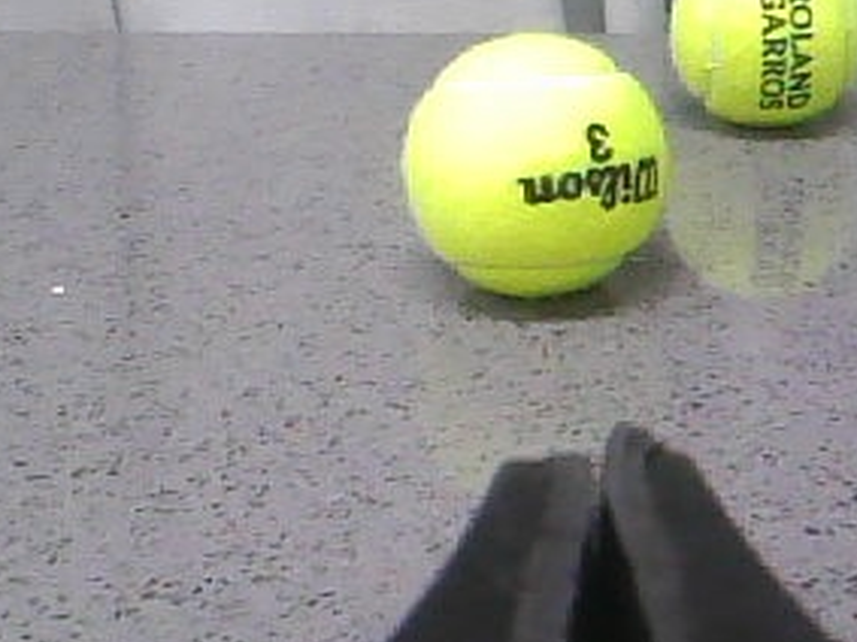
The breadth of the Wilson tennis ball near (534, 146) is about 65 mm.
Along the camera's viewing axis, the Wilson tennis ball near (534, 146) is 355 mm out.
